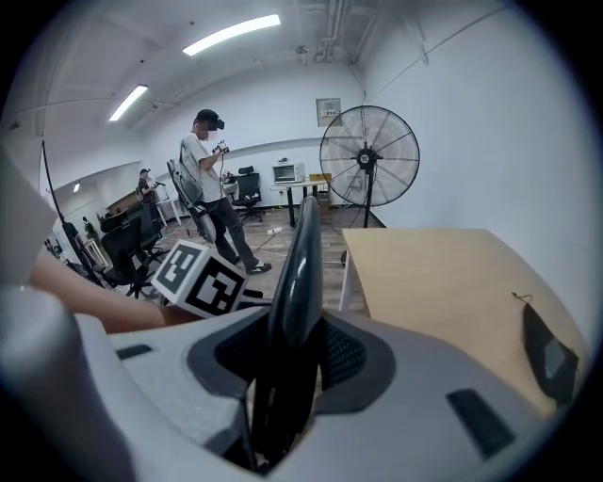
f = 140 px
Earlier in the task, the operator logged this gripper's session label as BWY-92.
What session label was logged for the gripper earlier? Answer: The session label logged for the gripper was BWY-92.
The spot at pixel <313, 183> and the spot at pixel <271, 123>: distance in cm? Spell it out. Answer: one hundred eighty-five centimetres
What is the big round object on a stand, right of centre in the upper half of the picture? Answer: A black standing fan
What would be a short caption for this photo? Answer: Gripper's view of people in a white-walled workroom
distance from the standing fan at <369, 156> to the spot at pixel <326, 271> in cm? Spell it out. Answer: one hundred fifteen centimetres
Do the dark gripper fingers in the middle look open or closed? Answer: They look closed
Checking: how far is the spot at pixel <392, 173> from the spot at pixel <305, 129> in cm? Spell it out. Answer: two hundred thirty-six centimetres
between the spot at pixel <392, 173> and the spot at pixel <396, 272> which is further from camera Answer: the spot at pixel <392, 173>
